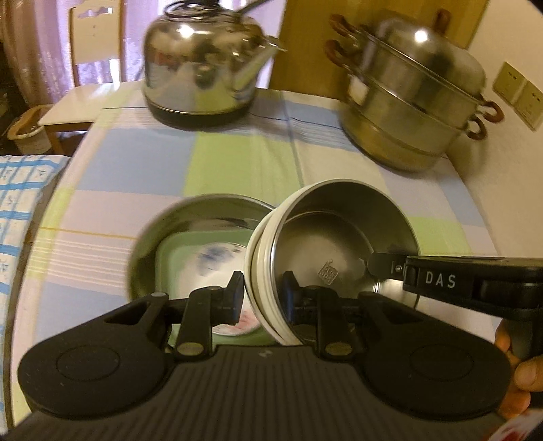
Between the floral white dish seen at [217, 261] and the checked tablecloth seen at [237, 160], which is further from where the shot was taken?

the checked tablecloth

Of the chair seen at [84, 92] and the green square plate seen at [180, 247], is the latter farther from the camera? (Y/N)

N

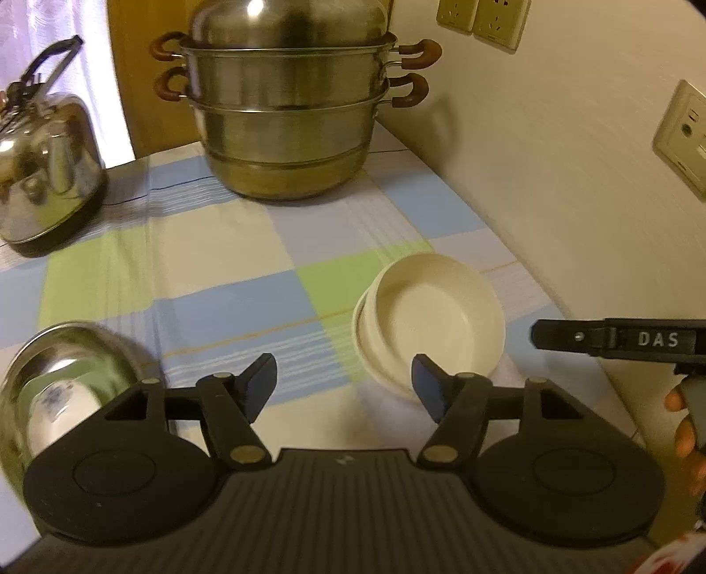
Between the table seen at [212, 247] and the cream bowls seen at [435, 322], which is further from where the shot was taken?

the table

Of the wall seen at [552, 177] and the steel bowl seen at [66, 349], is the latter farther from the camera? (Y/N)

N

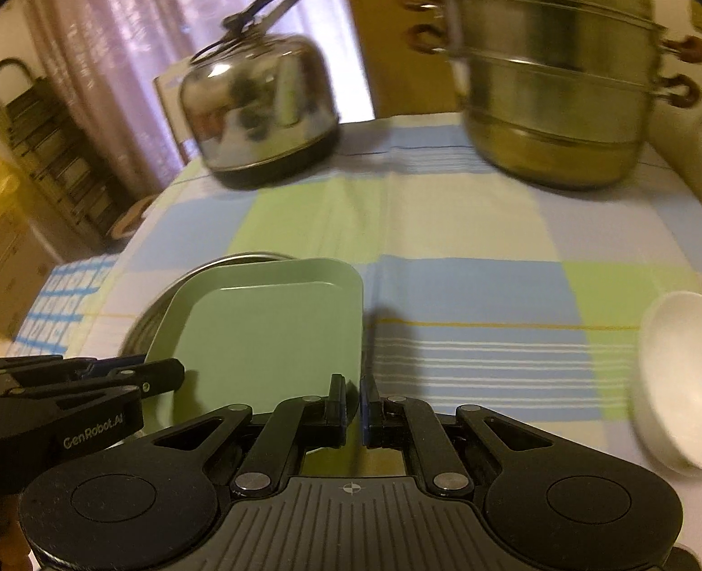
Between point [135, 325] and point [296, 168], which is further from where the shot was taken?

point [296, 168]

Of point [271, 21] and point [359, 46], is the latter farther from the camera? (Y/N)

Y

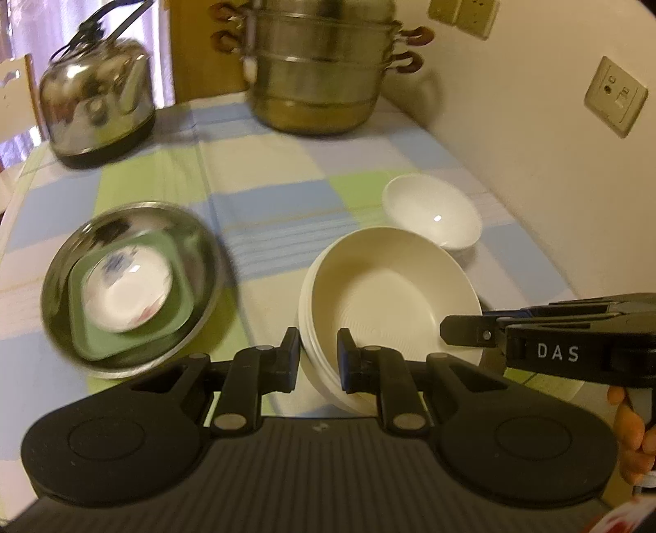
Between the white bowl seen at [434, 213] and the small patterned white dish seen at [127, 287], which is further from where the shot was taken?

the white bowl

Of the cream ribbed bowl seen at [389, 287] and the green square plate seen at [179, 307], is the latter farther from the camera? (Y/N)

Y

